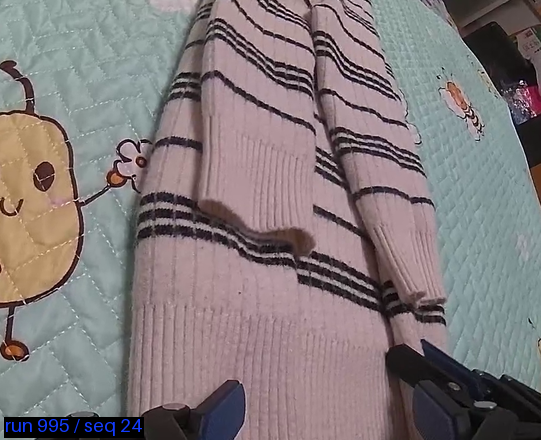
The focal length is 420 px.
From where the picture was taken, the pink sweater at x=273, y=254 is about 20cm away.
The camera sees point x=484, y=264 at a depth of 42cm.
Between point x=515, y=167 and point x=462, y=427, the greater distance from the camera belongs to point x=515, y=167.
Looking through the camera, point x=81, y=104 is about 19cm away.
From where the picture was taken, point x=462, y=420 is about 9cm away.
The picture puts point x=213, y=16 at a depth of 24cm.
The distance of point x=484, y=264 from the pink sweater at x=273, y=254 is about 33cm.
